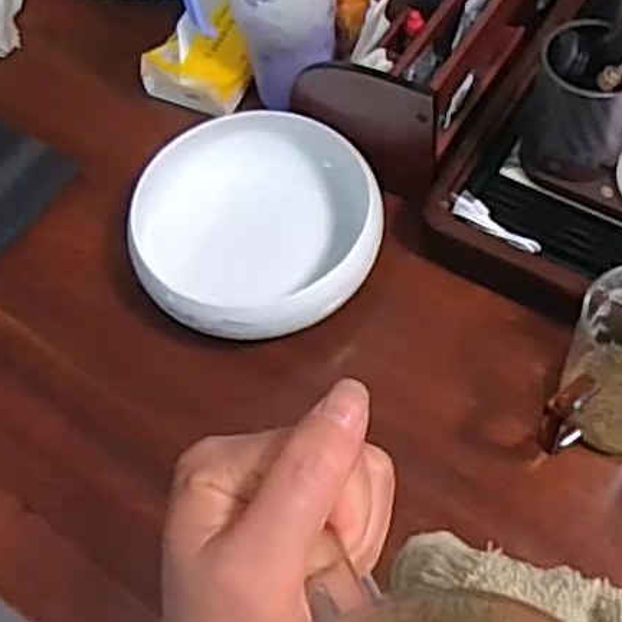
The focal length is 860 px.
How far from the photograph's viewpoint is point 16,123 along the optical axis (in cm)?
83.0

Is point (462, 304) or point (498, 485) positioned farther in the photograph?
point (462, 304)

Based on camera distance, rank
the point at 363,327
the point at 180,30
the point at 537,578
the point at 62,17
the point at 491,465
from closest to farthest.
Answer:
the point at 537,578
the point at 491,465
the point at 363,327
the point at 180,30
the point at 62,17

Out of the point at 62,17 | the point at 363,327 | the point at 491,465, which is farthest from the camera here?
the point at 62,17

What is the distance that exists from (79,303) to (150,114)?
0.216 metres

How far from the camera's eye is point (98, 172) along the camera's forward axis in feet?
2.575

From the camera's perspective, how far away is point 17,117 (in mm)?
839

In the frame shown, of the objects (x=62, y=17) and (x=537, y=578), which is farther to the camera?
(x=62, y=17)

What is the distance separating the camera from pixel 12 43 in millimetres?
887

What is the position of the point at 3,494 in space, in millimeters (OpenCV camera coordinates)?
(-218, 129, 655)

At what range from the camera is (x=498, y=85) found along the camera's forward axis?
73.5 centimetres

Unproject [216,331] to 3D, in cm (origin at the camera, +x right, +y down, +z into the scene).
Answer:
(-6.8, 1.4, 64.9)

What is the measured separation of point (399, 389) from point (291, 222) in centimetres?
17.2

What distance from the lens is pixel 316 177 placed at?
2.327ft

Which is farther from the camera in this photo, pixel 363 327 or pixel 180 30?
pixel 180 30

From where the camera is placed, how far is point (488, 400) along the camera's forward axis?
63.7 cm

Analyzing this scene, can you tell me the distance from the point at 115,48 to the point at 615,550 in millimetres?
671

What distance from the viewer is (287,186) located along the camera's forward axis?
711mm

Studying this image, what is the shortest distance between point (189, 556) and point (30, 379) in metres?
0.487

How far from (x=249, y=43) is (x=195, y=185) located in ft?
0.457

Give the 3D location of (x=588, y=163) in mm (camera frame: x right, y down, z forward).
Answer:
(209, -111, 631)

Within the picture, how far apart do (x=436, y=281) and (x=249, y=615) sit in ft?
1.603

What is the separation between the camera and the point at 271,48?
0.722m
